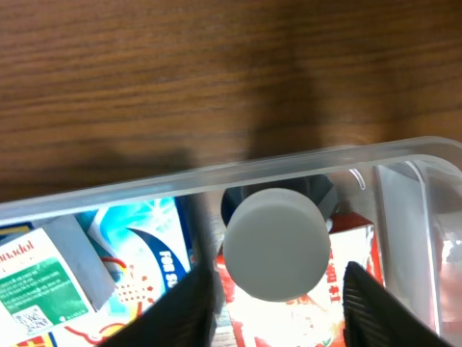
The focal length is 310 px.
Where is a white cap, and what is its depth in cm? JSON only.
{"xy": [277, 241], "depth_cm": 8.8}
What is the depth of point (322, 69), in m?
0.189
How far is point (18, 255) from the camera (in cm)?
15.3
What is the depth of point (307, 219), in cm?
8.8
